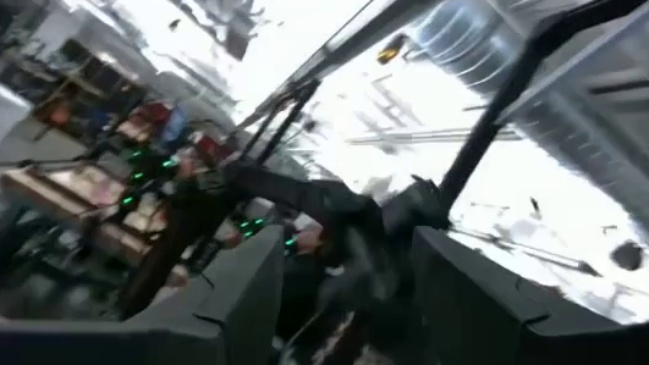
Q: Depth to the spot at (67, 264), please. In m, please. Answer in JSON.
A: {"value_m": 2.3}
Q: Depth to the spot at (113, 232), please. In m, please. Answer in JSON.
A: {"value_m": 1.5}
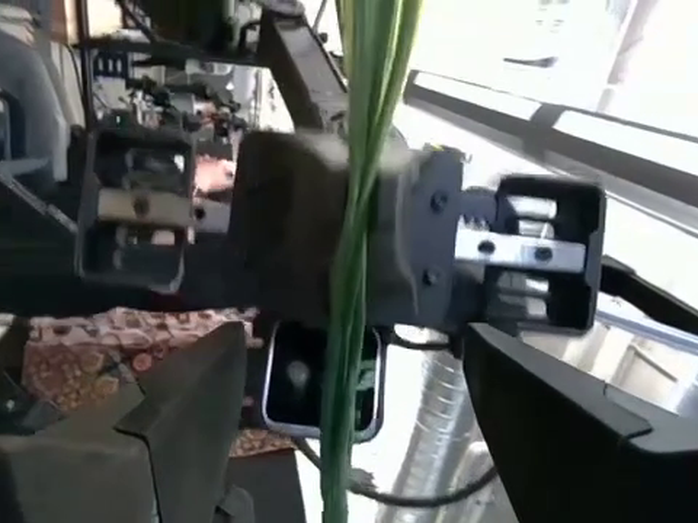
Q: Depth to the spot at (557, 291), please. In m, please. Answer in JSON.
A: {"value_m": 0.2}
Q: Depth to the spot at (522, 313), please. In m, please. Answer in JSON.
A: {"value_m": 0.2}
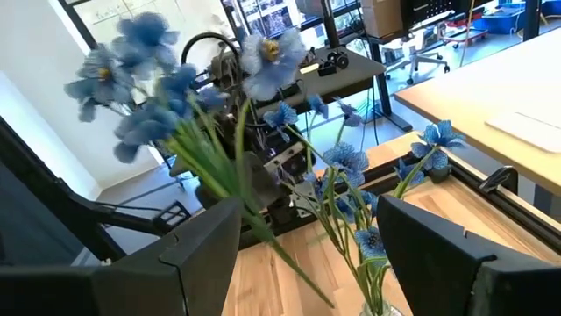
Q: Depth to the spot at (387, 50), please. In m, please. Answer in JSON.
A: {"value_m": 3.4}
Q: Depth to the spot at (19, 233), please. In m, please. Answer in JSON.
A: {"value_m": 2.1}
